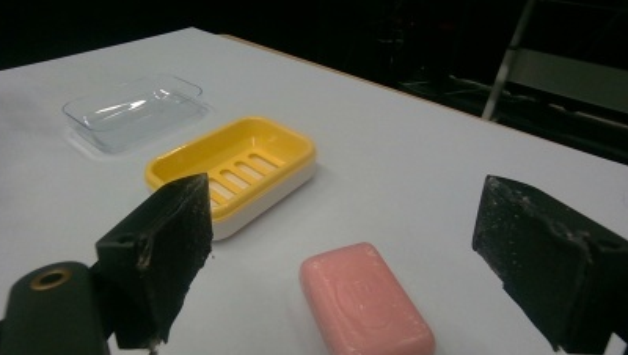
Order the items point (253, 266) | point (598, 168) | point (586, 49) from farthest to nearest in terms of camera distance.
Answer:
point (586, 49), point (598, 168), point (253, 266)

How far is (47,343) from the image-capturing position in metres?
0.05

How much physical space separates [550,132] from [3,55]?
81.07 inches

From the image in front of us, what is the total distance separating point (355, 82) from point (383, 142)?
166 mm

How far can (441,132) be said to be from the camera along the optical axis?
1.312 ft

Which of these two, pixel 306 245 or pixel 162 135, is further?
pixel 162 135

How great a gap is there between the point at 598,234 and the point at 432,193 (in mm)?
256

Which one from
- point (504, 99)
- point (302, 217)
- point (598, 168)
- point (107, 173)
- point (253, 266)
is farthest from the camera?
point (504, 99)

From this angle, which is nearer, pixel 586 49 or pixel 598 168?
pixel 598 168

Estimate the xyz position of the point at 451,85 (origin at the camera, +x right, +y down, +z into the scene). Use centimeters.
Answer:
(68.6, -45.9, 171.3)

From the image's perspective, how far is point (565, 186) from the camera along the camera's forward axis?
0.33 metres

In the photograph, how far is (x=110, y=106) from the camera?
42.3cm

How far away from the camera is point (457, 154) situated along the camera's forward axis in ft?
1.20

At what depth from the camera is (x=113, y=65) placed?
21.12 inches

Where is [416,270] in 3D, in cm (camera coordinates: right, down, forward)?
(7.4, 6.7, 24.5)

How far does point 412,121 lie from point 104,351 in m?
0.41

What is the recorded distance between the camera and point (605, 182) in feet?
1.09

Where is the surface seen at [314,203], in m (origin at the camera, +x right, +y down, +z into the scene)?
(0.001, 0.023, 0.297)

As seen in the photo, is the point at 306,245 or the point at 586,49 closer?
the point at 306,245

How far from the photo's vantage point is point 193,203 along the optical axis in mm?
81

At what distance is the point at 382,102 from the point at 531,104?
184.2 cm

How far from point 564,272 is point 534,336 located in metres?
0.19

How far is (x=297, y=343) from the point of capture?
201 mm
